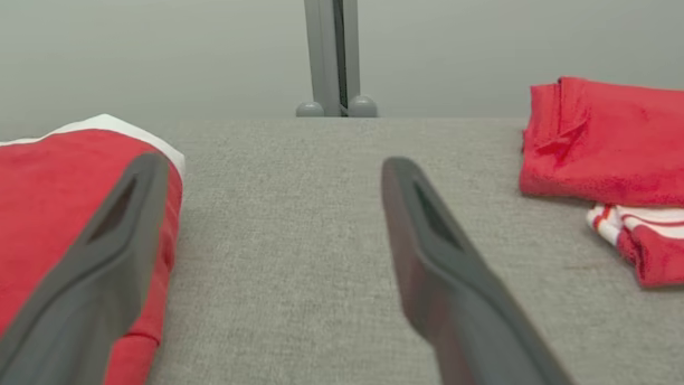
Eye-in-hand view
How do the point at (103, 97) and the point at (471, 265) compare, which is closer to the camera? the point at (471, 265)
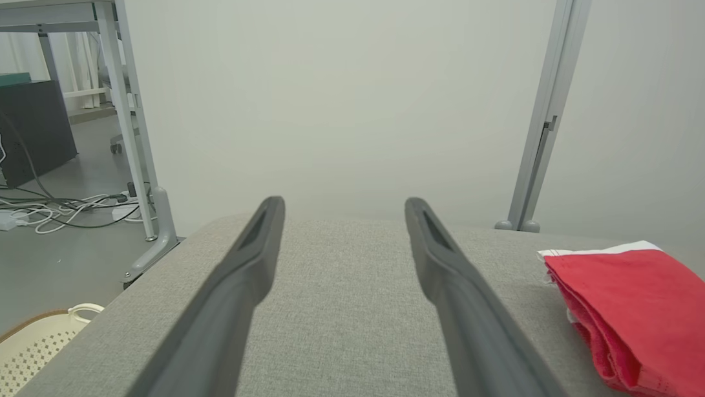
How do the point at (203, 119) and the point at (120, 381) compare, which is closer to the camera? the point at (120, 381)
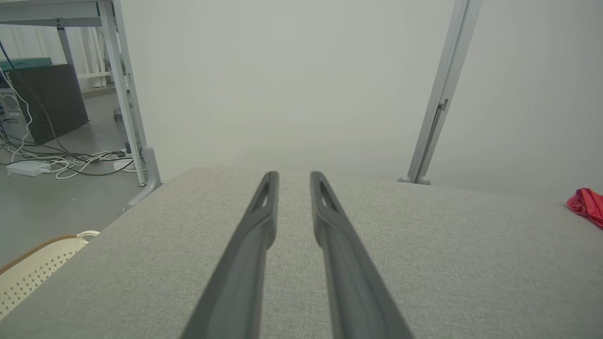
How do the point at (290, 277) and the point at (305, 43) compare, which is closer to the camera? the point at (290, 277)
